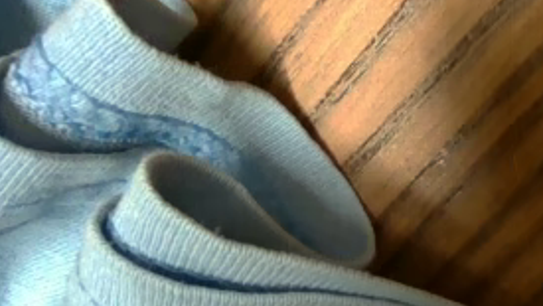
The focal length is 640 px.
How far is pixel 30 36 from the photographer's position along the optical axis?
9.7cm

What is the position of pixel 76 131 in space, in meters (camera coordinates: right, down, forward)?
(-0.023, -0.002, 0.084)

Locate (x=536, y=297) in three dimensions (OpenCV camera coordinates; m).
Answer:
(0.036, 0.020, 0.082)

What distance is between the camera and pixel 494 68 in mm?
79

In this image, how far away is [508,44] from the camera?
3.09 inches

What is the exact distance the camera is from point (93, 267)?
3.30 inches

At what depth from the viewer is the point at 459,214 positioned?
8.4 centimetres

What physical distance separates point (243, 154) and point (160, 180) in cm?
1.2

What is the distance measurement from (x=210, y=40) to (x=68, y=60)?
0.021m

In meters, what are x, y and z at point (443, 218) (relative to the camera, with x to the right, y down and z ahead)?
(0.024, 0.009, 0.085)

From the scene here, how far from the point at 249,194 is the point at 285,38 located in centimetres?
2.1

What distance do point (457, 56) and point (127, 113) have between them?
4.1 centimetres

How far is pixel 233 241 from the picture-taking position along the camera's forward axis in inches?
3.34

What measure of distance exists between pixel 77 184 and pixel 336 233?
0.035m

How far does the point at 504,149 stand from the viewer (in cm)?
8.1

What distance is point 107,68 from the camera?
77 millimetres

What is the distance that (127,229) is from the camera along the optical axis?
8.2 cm
